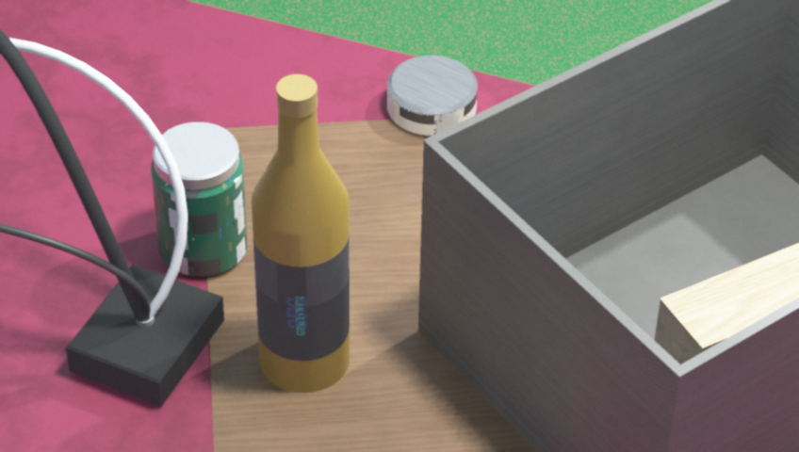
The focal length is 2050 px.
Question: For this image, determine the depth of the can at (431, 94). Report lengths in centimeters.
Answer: Around 192 cm

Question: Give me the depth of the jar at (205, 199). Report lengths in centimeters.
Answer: Around 173 cm

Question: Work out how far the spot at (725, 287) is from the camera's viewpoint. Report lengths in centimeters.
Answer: Around 169 cm

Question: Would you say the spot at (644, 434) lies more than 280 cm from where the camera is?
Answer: No

